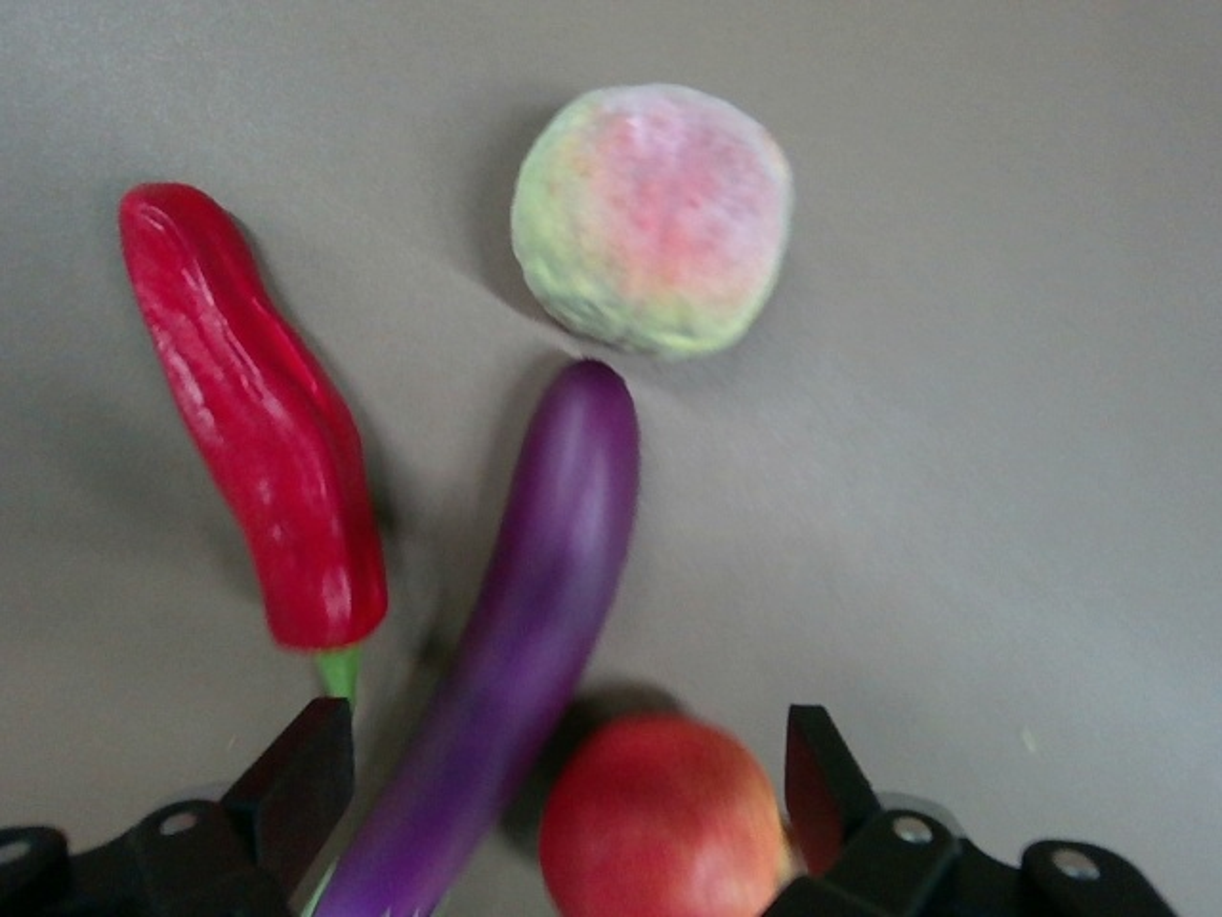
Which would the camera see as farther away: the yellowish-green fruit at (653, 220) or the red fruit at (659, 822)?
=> the red fruit
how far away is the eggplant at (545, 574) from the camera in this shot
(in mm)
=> 207mm
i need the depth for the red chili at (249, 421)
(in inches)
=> 7.4in
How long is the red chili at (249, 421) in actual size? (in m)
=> 0.130m
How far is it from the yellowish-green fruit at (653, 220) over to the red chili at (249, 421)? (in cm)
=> 11.3cm
